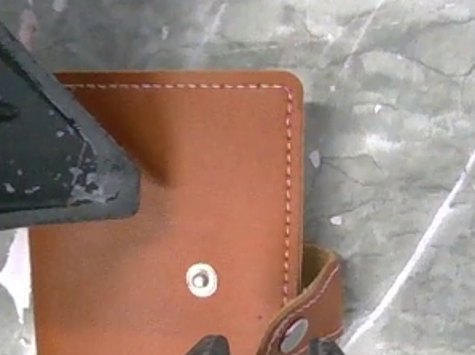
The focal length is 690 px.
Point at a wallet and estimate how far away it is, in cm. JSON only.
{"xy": [190, 271], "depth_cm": 18.0}
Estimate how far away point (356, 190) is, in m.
0.189
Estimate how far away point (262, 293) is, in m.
0.177
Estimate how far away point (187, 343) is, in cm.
18.6
